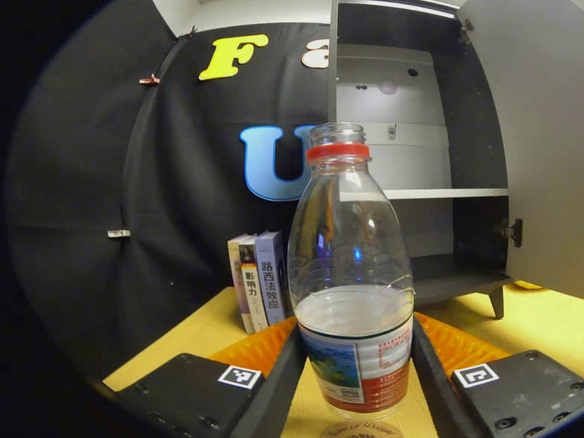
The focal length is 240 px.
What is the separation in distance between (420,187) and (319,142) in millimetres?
606

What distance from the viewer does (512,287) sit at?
442 mm

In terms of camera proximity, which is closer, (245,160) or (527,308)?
(527,308)

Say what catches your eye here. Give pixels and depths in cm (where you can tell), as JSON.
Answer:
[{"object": "clear plastic bottle", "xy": [354, 268]}, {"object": "cabinet", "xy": [402, 158], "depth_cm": 59.7}]

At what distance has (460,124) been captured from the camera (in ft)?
1.589

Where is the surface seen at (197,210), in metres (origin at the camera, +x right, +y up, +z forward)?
(-0.353, 0.028, 0.833)

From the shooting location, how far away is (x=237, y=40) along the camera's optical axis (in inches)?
31.68

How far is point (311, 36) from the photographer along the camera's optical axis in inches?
31.54

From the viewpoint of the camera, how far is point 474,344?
73 millimetres

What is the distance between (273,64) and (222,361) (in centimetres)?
107.4

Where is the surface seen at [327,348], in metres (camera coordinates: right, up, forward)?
(0.012, -0.069, 0.096)

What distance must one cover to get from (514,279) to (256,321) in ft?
1.773

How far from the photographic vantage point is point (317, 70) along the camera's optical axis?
79.6 centimetres

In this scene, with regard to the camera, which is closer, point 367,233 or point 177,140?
point 367,233

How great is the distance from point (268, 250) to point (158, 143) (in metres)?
0.763

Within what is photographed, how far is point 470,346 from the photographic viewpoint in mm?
73

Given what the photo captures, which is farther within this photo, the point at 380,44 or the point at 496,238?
the point at 380,44

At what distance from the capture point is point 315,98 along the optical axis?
31.30 inches
